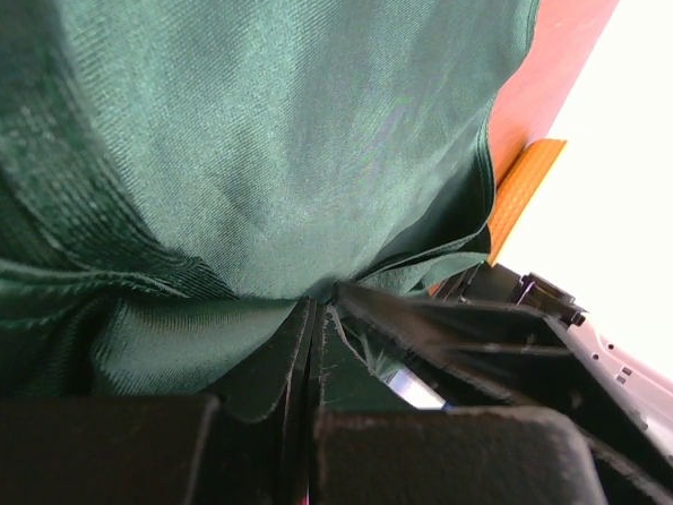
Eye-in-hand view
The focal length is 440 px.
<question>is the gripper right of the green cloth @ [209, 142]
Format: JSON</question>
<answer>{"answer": true}</answer>
